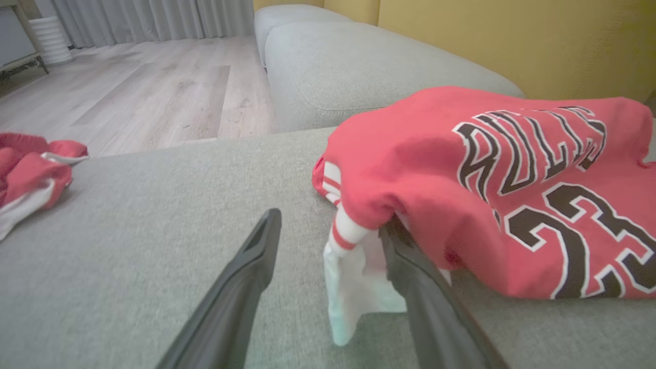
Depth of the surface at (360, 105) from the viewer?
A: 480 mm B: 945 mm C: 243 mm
A
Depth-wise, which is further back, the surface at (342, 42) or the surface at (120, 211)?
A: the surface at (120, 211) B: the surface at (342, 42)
B
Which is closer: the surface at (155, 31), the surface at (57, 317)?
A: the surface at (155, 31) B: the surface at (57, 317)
B
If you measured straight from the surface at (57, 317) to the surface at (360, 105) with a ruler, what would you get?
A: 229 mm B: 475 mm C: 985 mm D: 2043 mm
B
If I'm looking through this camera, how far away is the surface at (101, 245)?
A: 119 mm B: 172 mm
B
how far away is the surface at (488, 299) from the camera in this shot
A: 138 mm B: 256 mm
A
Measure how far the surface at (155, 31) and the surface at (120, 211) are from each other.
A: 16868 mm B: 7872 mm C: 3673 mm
C
